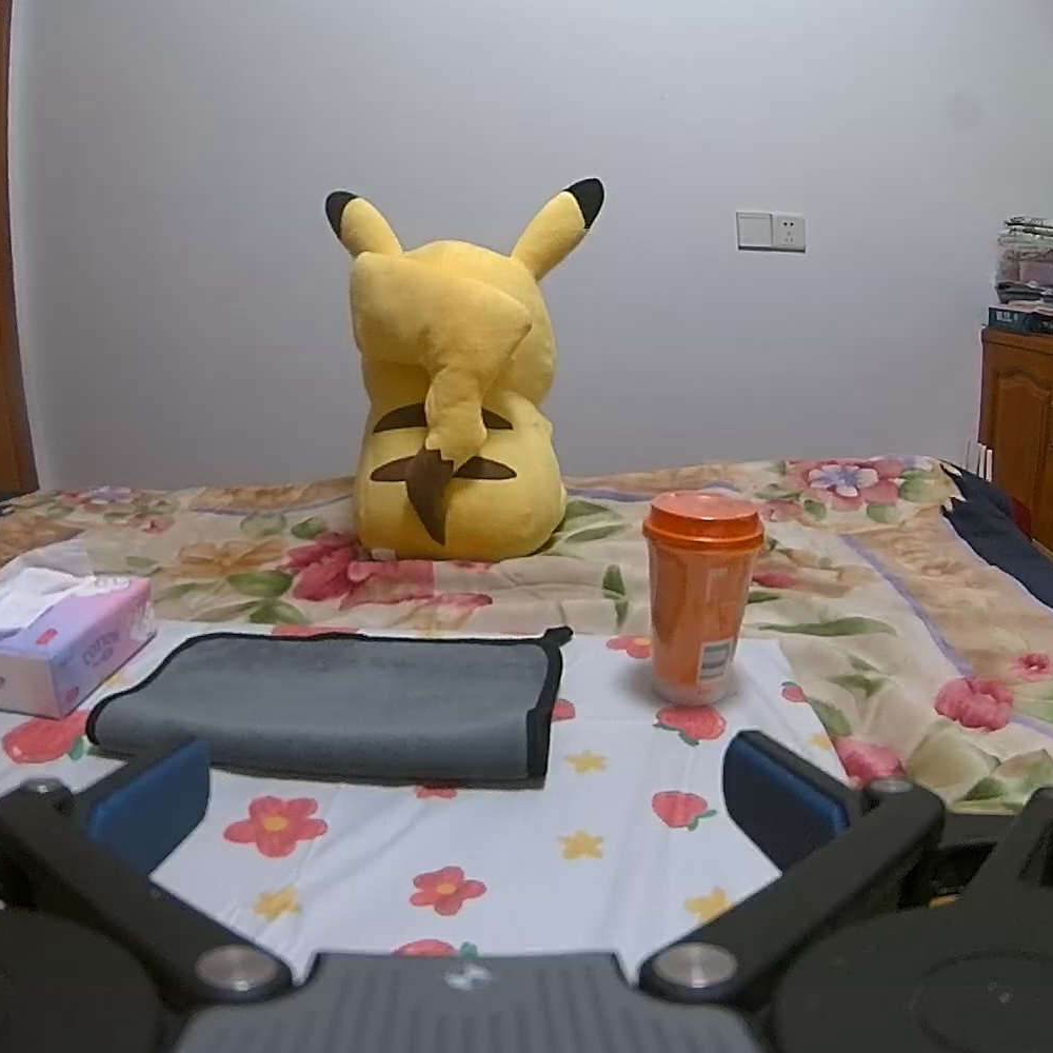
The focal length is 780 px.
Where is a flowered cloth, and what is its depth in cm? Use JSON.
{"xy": [931, 671], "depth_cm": 57.6}
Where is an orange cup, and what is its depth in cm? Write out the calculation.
Position in the image: (703, 537)
Edges: (651, 598), (747, 598)
Apparent size = 747 - 651 = 96 px
Physical size: about 6.6 cm
Distance = focal length * physical size / apparent size = 780 * 6.6 / 96 = 53.6 cm
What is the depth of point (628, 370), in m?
1.822
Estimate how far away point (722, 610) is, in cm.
50.4
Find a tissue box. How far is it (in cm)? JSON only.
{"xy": [47, 666], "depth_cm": 50.8}
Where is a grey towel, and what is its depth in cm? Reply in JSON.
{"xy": [352, 709], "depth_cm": 51.4}
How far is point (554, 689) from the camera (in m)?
0.540
